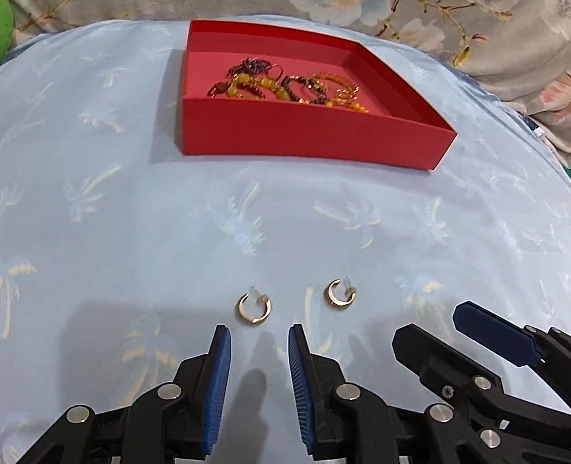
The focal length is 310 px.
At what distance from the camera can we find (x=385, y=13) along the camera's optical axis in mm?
492

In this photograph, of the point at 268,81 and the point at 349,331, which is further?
the point at 268,81

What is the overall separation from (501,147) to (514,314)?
0.361 meters

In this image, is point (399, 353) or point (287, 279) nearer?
point (399, 353)

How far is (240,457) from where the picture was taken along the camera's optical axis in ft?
0.355

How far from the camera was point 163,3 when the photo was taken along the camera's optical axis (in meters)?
0.409

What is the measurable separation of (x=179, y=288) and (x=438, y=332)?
0.157m

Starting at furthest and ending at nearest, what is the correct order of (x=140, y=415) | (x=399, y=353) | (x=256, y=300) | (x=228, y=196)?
1. (x=228, y=196)
2. (x=256, y=300)
3. (x=399, y=353)
4. (x=140, y=415)

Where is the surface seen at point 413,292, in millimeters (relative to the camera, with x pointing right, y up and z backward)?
(84, -38, -186)

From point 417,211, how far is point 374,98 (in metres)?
0.195

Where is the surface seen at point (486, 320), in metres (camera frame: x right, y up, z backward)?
(0.110, -0.045, -0.136)

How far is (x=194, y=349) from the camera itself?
0.442 feet

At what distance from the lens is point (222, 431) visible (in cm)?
11.4

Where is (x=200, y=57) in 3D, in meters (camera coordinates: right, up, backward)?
(-0.101, 0.220, -0.332)

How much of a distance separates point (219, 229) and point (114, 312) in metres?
0.077

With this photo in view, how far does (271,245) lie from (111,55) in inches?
12.95

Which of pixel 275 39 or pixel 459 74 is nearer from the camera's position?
pixel 275 39

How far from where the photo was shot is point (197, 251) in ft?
0.549

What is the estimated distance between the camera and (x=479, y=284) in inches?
8.10

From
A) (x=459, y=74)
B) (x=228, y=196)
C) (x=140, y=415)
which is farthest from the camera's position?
(x=459, y=74)

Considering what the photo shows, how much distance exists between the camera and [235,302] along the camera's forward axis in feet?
0.509

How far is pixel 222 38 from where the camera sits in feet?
1.111

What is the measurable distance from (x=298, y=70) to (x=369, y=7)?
12.28 inches
